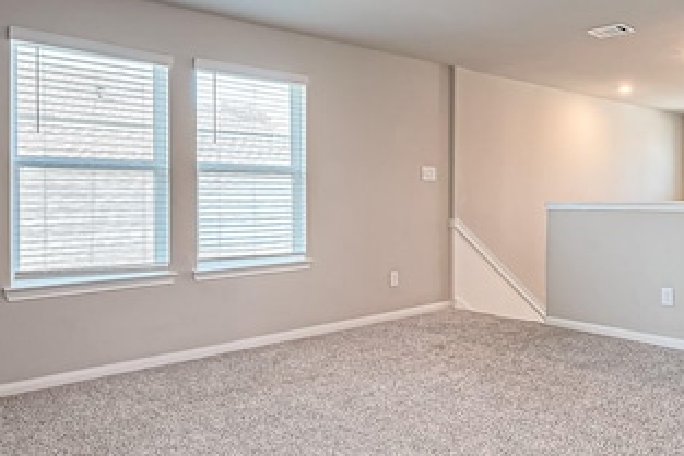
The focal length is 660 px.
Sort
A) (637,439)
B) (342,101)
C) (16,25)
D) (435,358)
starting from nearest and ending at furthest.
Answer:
(637,439) < (16,25) < (435,358) < (342,101)

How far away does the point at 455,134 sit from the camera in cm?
599

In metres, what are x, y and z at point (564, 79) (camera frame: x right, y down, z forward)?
(2.36, -1.58, 6.76)

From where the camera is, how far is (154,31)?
412cm

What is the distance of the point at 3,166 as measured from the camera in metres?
3.65

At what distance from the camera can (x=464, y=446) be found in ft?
9.39

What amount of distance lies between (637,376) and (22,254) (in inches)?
140

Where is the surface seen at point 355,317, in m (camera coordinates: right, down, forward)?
(0.12, 0.69, 5.28)

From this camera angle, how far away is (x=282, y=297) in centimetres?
482

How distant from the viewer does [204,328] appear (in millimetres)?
4433

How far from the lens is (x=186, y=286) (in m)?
4.35

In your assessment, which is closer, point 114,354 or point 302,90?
point 114,354

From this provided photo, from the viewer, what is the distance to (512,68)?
6.14 metres

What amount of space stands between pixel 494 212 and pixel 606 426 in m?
3.70

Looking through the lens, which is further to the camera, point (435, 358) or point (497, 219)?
point (497, 219)

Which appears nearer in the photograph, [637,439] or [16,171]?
[637,439]

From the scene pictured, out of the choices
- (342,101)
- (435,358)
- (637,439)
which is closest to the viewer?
(637,439)

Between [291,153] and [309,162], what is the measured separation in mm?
151

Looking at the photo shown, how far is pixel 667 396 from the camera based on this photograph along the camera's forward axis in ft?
11.4

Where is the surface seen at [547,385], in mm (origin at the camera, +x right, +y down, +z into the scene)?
(1152, 866, 3702)

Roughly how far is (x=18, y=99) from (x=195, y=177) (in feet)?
3.70

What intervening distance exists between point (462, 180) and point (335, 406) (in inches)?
128

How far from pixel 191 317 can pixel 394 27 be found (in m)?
2.43
